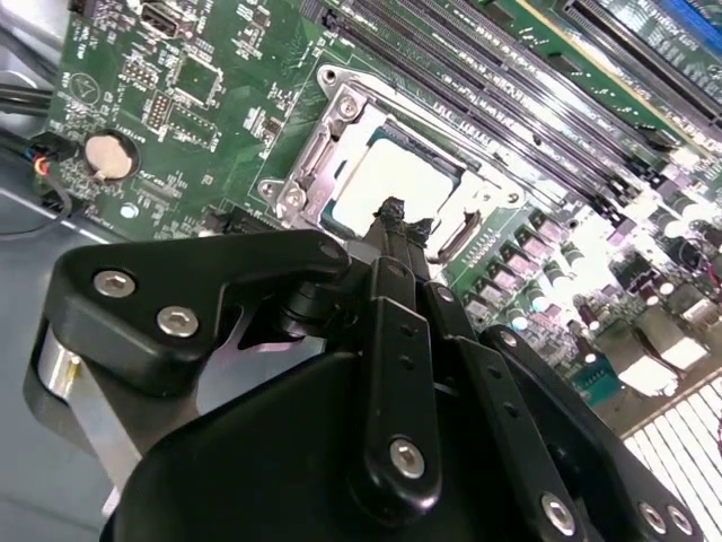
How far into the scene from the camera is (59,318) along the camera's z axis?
2.70 inches

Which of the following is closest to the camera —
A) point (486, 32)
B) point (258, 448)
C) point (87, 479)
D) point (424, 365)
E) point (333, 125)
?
point (258, 448)

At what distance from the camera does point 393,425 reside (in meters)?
0.067

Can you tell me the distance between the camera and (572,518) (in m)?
0.065

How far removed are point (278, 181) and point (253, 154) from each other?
16 millimetres

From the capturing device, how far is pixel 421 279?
0.131 meters

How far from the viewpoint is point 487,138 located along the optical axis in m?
0.184

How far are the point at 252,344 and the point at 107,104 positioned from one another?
14.7 cm

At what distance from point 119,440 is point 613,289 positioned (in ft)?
0.736

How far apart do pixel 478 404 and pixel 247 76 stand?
15.5 cm

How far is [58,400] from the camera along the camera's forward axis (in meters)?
0.076

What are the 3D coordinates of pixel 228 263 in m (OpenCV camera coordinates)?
(-0.026, -0.001, 0.090)

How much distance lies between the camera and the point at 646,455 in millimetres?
209

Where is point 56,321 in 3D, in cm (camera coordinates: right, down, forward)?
(-4.7, 0.8, 6.9)

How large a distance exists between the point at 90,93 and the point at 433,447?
0.199 m

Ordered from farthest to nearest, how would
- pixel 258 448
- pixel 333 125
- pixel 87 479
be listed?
pixel 333 125, pixel 87 479, pixel 258 448

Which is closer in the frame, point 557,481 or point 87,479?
point 557,481

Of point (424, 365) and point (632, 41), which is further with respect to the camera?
point (632, 41)

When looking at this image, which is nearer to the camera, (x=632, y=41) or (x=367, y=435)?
(x=367, y=435)

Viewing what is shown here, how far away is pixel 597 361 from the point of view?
24.2 centimetres

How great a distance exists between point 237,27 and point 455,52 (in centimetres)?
8.3

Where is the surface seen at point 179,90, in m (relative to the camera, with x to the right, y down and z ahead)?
(-0.074, -0.073, 0.183)

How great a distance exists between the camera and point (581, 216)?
0.201 m
